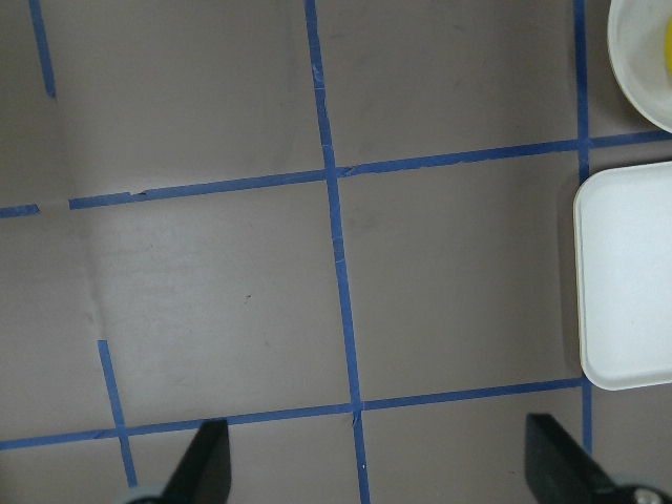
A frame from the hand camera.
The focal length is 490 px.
[request] What's the distance from my viewpoint to point (497, 476)? [inches] Digits only.
[reply] 21
[request] How far off is point (251, 310) from whoever took this picture? [inches] Digits only.
[reply] 19
[request] How far into the scene is point (605, 316), counting from the camera? [inches] Digits only.
[reply] 19
[request] is the camera less than 40 inches away from point (332, 270)
Yes or no?
[reply] yes
[request] What's the depth to point (632, 149)? [inches] Digits only.
[reply] 18
[request] Looking at this photo, what's the depth of point (384, 362)? [inches] Digits only.
[reply] 20
[request] What's the depth to point (276, 356)? [inches] Digits only.
[reply] 19
